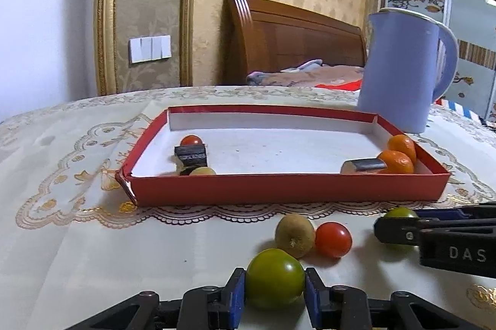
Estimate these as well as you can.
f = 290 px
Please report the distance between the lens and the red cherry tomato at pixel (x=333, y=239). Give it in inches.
7.5 in
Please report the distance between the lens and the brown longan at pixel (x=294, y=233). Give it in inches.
7.3 in
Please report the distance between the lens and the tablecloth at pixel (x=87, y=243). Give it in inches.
7.3 in
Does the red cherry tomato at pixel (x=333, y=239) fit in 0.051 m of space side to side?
Yes
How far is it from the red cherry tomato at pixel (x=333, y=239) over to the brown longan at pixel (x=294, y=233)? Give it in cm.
2.7 cm
